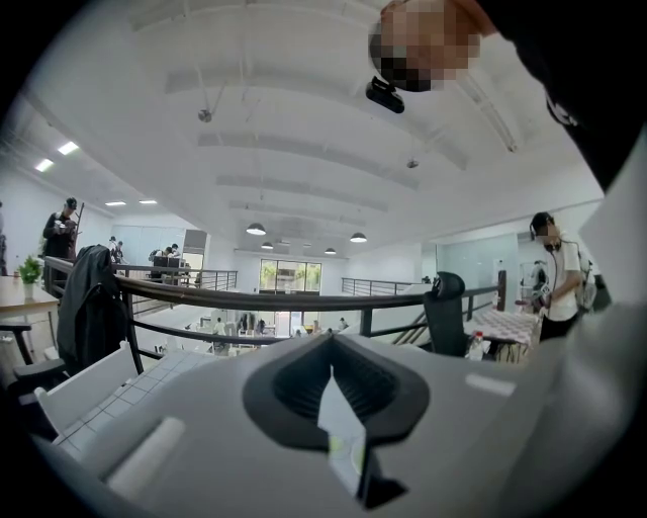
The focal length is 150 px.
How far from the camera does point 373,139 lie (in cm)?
230.3

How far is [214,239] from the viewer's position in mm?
4185

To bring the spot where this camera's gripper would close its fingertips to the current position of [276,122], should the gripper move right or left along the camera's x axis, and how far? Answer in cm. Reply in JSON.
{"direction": "left", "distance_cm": 85.3}

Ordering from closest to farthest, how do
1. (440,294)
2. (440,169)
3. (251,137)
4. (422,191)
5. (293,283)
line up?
(440,294)
(251,137)
(440,169)
(422,191)
(293,283)

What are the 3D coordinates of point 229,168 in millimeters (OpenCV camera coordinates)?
(-2253, -2134, 2943)

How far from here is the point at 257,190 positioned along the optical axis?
12.248ft

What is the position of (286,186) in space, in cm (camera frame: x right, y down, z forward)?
(-102.2, -188.9, 370.1)

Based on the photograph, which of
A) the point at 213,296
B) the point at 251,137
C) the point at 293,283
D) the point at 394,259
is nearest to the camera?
the point at 213,296

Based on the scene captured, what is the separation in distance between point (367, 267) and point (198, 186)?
223.76 inches

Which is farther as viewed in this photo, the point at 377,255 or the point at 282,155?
the point at 377,255

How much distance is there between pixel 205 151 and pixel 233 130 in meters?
0.87

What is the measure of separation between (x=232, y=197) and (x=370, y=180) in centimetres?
392.8

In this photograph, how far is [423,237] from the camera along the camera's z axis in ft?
11.58

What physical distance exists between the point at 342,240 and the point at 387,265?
7.219 feet

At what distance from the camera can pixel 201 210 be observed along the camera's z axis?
313.6 cm

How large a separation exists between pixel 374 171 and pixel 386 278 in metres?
3.27

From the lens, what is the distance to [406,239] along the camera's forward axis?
4.00 meters

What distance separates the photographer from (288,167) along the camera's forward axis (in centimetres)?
314.3

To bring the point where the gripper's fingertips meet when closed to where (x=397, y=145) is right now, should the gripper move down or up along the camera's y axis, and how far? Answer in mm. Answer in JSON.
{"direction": "up", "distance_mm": 2198}

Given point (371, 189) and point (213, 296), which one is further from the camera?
point (371, 189)

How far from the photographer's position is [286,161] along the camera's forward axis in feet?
9.70

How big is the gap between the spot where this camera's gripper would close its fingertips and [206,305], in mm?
735

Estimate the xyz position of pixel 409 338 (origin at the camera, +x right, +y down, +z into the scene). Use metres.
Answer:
(1.718, 1.626, 2.695)

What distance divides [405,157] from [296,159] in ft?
7.51

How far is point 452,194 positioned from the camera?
2.83 meters

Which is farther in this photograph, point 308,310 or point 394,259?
point 394,259

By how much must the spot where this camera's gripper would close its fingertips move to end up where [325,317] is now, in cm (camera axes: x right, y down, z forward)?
(-3.9, 213.2, 541.5)
